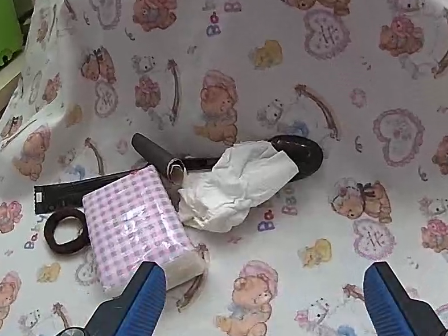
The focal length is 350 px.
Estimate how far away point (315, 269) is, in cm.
18.2
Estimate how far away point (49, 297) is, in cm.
17.6
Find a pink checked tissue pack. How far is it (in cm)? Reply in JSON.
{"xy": [138, 233], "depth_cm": 17.2}
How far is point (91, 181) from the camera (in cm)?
23.0
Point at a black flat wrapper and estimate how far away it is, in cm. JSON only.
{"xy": [66, 193], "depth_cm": 22.7}
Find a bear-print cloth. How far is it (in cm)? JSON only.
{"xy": [379, 109], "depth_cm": 19.4}
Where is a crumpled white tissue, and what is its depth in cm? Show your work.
Location: (234, 187)
Opposite edges: (218, 160), (250, 210)
Size in the image = sqrt((250 - 218)^2 + (210 - 160)^2) = 59 px
True size: about 3.6 cm
Distance = focal length * true size / size in the image = 350 * 3.6 / 59 = 21.4 cm
